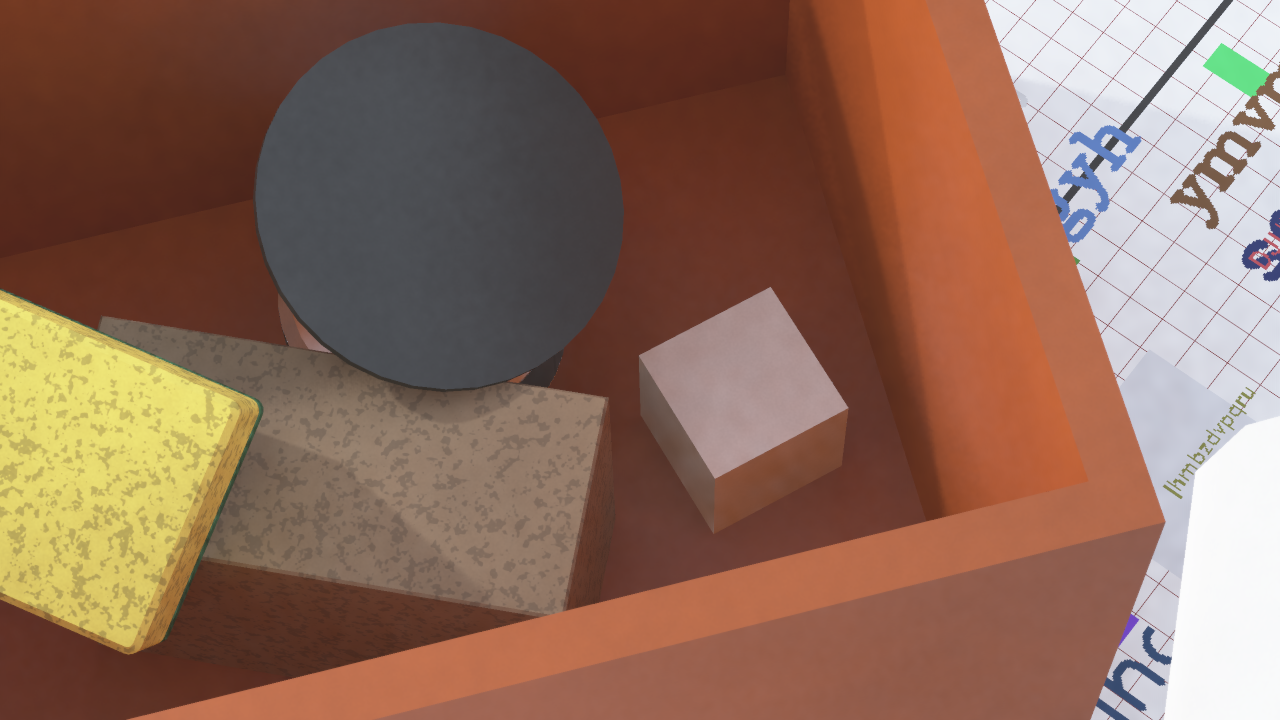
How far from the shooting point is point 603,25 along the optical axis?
95.8 cm

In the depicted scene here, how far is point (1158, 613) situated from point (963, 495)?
3.75 inches

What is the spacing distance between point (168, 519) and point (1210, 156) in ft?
1.21

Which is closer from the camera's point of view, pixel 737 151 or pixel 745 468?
pixel 745 468

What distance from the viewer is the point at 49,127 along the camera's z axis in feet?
3.05

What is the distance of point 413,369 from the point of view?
86.2cm

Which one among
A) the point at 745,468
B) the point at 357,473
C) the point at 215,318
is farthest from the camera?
the point at 215,318

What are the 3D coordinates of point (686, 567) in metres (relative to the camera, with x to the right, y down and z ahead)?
(0.014, 0.061, 0.949)

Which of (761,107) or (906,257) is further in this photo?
(761,107)

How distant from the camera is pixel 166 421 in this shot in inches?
32.14

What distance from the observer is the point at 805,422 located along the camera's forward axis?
3.016 feet

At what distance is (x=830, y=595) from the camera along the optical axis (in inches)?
28.15

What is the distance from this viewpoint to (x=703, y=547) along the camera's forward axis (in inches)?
37.45

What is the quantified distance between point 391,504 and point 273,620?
0.190 feet

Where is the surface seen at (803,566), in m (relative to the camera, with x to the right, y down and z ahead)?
(0.037, 0.046, 0.718)

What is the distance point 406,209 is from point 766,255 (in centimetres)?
15.8

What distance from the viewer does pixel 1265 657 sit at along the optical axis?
1.668ft
